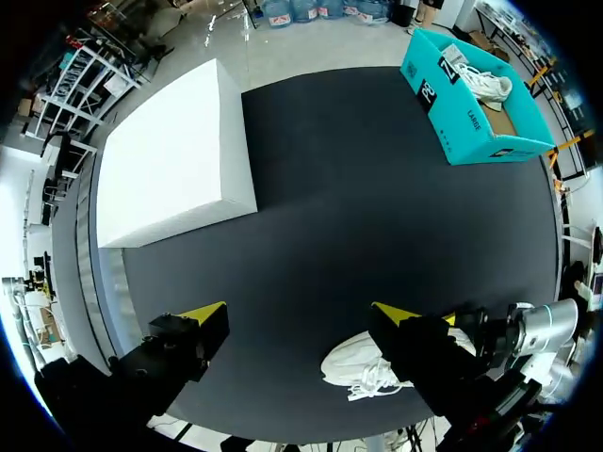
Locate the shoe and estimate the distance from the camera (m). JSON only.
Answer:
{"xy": [363, 372], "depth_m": 0.259}

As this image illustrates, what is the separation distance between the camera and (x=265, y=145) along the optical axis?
1.217 feet

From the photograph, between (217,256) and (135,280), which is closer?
(217,256)

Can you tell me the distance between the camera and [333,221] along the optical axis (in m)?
0.35

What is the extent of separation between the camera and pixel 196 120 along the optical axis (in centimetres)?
23.9

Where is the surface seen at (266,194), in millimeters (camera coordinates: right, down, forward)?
(-63, -69, 366)

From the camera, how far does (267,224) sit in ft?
1.20

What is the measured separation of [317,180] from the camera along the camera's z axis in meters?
0.35

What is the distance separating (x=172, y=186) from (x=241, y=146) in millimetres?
151

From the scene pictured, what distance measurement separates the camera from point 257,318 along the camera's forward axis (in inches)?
14.23

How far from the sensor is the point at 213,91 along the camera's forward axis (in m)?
0.24

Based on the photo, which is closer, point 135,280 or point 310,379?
point 310,379

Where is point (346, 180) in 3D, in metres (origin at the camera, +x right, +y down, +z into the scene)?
(0.084, -0.092, 0.348)

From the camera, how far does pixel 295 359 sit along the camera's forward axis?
1.141 ft

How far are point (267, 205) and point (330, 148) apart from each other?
0.534 feet

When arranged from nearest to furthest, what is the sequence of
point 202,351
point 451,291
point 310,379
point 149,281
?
point 202,351 < point 451,291 < point 310,379 < point 149,281

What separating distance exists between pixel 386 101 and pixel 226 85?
13.23 inches

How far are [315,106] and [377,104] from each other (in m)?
0.14
